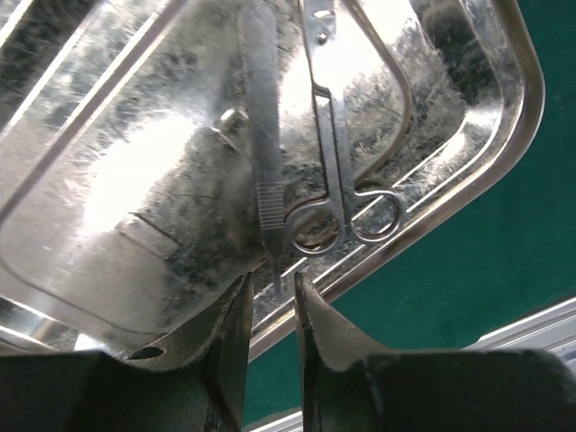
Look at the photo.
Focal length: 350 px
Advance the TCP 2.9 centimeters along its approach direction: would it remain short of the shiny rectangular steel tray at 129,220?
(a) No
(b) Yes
a
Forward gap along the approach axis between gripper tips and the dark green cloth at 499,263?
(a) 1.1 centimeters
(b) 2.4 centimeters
b
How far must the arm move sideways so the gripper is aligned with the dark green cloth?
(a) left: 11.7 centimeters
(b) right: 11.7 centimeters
b
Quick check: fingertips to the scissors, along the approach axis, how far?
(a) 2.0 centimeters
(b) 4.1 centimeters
b
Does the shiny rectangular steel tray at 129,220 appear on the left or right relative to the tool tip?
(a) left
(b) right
a
